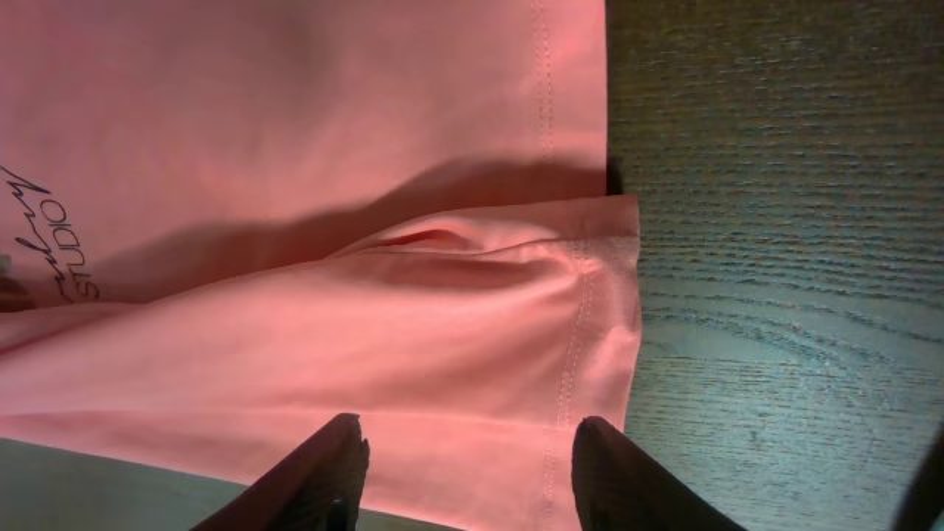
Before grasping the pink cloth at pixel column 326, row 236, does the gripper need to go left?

Yes.

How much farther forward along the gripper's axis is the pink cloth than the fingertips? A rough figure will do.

Around 8cm.

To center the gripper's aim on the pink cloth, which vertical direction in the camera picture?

Up.

